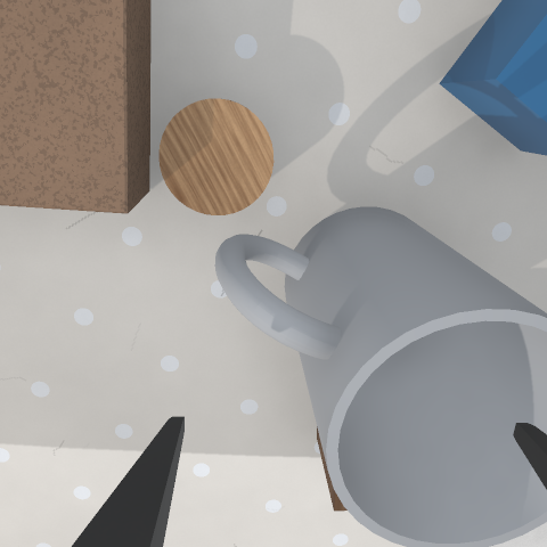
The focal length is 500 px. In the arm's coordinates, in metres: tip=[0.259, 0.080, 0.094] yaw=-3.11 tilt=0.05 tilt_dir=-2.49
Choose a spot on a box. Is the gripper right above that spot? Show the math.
Box: at (22, 103)
Spot straight below the gripper: (296, 271)
Gap right in the image: about -0.096 m
Gap up in the image: about 0.071 m
Image right, in the arm's axes = (cos(yaw), sin(yaw)) = (cos(-3.11), sin(-3.11)) = (-1.000, -0.032)
Image up, in the arm's axes = (-sin(yaw), cos(yaw)) = (0.032, -1.000)
Move = gap right * image right + gap up * image up = -0.096 * (-1.000, -0.032) + 0.071 * (0.032, -1.000) = (0.098, -0.068) m
New position = tip + move = (0.259, 0.080) + (0.098, -0.068) = (0.357, 0.012) m
Distance to move = sqrt(0.098^2 + (-0.068)^2) = 0.119 m
Lined up (within 0.02 m)? 0.119 >= 0.02, so no
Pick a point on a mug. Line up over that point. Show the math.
Mug: at (433, 392)
Spot straight below the gripper: (296, 271)
Gap right in the image: about 0.051 m
Gap up in the image: about -0.034 m
Image right, in the arm's axes = (cos(yaw), sin(yaw)) = (cos(-3.11), sin(-3.11)) = (-1.000, -0.032)
Image up, in the arm's axes = (-sin(yaw), cos(yaw)) = (0.032, -1.000)
Move = gap right * image right + gap up * image up = 0.051 * (-1.000, -0.032) + (-0.034) * (0.032, -1.000) = (-0.052, 0.032) m
New position = tip + move = (0.259, 0.080) + (-0.052, 0.032) = (0.207, 0.112) m
Distance to move = sqrt((-0.052)^2 + 0.032^2) = 0.061 m
Lined up before moving (within 0.02 m)? 0.061 >= 0.02, so no
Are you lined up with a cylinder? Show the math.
Cylinder: at (215, 156)
Spot straight below the gripper: (296, 271)
Gap right in the image: about -0.035 m
Gap up in the image: about 0.053 m
Image right, in the arm's axes = (cos(yaw), sin(yaw)) = (cos(-3.11), sin(-3.11)) = (-1.000, -0.032)
Image up, in the arm's axes = (-sin(yaw), cos(yaw)) = (0.032, -1.000)
Move = gap right * image right + gap up * image up = -0.035 * (-1.000, -0.032) + 0.053 * (0.032, -1.000) = (0.037, -0.052) m
New position = tip + move = (0.259, 0.080) + (0.037, -0.052) = (0.296, 0.028) m
Distance to move = sqrt(0.037^2 + (-0.052)^2) = 0.064 m
Lined up (within 0.02 m)? 0.064 >= 0.02, so no
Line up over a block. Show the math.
Block: at (546, 76)
Spot straight below the gripper: (296, 271)
Gap right in the image: about 0.073 m
Gap up in the image: about 0.083 m
Image right, in the arm's axes = (cos(yaw), sin(yaw)) = (cos(-3.11), sin(-3.11)) = (-1.000, -0.032)
Image up, in the arm's axes = (-sin(yaw), cos(yaw)) = (0.032, -1.000)
Move = gap right * image right + gap up * image up = 0.073 * (-1.000, -0.032) + 0.083 * (0.032, -1.000) = (-0.070, -0.085) m
New position = tip + move = (0.259, 0.080) + (-0.070, -0.085) = (0.189, -0.005) m
Distance to move = sqrt((-0.070)^2 + (-0.085)^2) = 0.110 m
Lined up before moving (within 0.02 m)? 0.110 >= 0.02, so no
